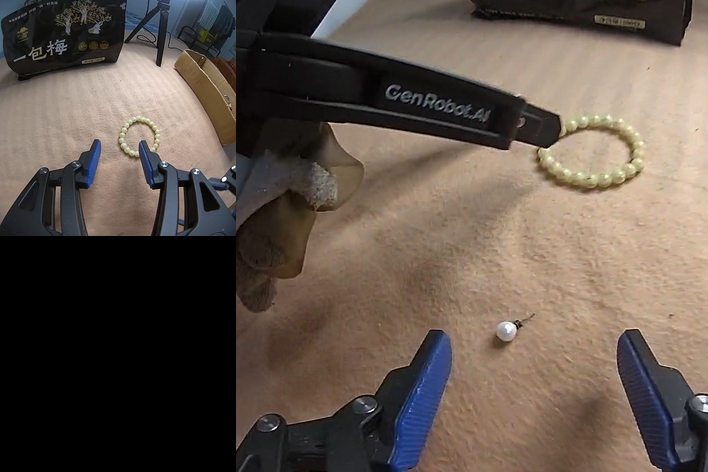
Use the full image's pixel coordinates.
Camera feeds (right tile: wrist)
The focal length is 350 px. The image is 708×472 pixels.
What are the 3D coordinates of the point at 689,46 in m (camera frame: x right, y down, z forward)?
(0.182, -0.172, 0.230)

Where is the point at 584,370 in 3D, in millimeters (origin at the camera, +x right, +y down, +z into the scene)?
(44, 55, 129)

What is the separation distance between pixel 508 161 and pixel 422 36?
24.0 centimetres

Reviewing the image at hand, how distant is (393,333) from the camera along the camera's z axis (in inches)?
6.45

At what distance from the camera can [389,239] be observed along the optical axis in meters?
0.19

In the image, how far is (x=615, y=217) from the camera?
16.2cm

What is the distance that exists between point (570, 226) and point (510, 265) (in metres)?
0.04

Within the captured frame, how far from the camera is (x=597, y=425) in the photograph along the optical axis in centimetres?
11.5

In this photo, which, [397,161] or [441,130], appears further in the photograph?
[397,161]

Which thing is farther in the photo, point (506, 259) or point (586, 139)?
point (586, 139)

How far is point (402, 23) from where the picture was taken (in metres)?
0.39

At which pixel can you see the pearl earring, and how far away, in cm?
(507,330), 14.1 cm

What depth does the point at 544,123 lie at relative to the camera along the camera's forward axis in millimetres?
159

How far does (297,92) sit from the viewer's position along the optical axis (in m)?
0.08

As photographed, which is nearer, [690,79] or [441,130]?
[441,130]

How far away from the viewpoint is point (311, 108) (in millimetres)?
81

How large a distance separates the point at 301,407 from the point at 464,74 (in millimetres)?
267

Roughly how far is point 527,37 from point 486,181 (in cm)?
18.1
